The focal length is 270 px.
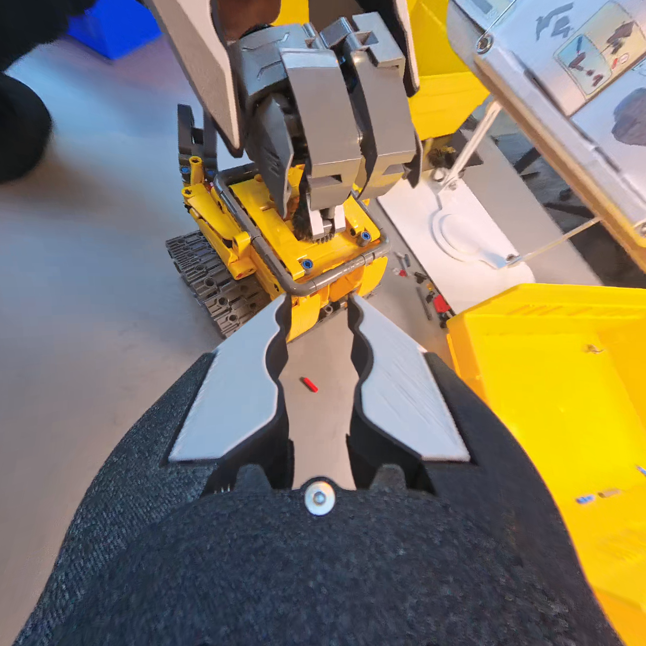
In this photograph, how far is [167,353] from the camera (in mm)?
227

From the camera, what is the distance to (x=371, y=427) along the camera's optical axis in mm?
69

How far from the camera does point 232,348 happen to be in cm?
9.5

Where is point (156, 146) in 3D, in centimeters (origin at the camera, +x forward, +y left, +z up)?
(29.3, 18.0, 19.1)

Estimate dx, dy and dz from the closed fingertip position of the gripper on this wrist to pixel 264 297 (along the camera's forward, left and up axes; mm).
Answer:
(45, 43, 4)

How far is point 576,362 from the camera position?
1.153ft

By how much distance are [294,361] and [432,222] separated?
27.2 cm

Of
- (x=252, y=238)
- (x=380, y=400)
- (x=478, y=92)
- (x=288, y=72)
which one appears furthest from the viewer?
(x=478, y=92)

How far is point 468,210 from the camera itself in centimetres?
39.5

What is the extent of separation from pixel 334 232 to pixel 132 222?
214 millimetres

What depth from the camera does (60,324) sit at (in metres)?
0.21

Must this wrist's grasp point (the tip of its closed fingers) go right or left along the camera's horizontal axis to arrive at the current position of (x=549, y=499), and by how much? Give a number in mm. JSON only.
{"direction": "right", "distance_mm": 46}

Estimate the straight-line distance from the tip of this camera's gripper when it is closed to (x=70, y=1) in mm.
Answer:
262

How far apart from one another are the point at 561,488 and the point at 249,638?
0.38 meters

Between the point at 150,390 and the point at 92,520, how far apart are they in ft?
0.62

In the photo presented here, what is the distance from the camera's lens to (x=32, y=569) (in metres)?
0.17

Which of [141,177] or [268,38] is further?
[141,177]

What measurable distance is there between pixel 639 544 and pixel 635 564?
0.101 feet

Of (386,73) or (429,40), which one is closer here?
(386,73)

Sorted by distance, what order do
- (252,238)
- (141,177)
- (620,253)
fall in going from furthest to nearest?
(620,253)
(141,177)
(252,238)

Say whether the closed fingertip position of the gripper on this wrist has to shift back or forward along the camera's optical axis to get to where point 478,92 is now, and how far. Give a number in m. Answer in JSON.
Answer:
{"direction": "forward", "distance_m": 0.235}

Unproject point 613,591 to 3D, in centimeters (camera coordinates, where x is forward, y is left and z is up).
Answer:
(16.7, -17.9, -16.6)

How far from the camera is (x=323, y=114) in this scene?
0.10m

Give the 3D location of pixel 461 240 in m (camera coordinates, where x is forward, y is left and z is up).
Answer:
(0.362, -0.185, 0.111)

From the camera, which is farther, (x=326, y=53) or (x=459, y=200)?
(x=459, y=200)

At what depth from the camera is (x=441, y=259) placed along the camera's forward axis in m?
0.35

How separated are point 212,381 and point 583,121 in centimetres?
30.5
